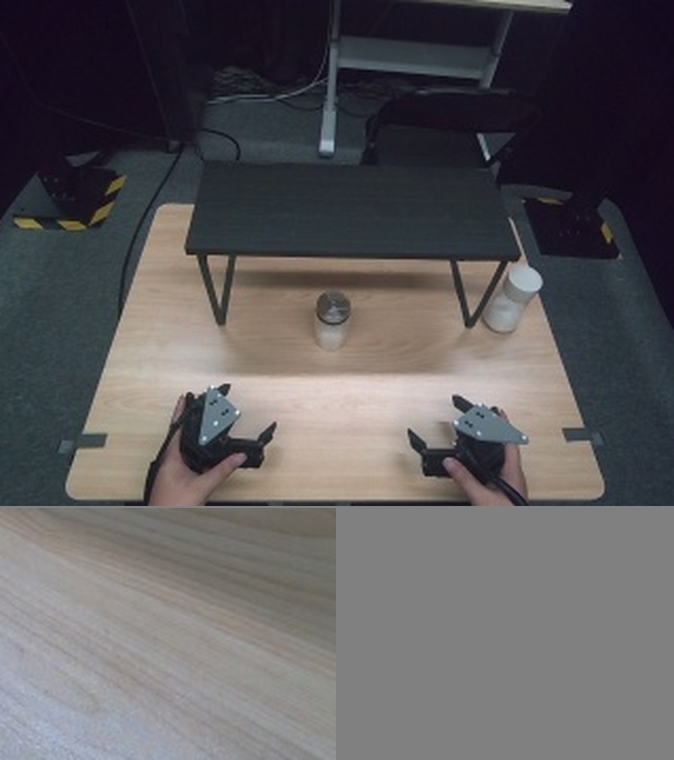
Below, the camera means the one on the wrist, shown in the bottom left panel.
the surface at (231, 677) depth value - 163 mm
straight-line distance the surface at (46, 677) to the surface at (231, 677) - 55 mm
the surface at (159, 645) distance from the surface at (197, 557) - 48 mm
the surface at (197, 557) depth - 198 mm
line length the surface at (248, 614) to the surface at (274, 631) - 10 mm
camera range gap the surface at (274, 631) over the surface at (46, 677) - 31 mm
